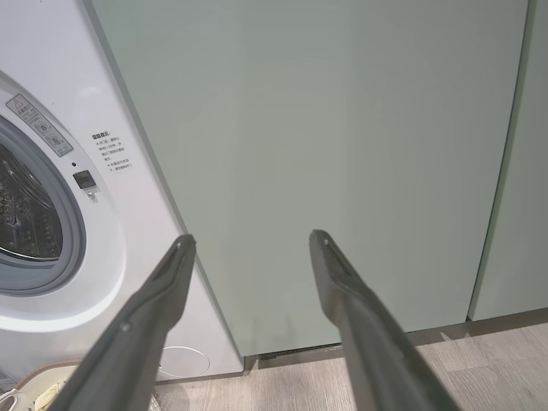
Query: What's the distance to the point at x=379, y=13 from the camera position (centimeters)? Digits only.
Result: 26.3
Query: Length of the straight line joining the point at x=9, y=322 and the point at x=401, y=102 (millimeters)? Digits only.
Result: 721
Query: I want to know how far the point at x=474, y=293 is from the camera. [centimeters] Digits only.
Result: 47.4
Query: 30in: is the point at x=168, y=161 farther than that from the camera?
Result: nope
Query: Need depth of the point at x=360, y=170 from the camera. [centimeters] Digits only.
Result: 34.4
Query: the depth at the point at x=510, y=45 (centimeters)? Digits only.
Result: 28.4
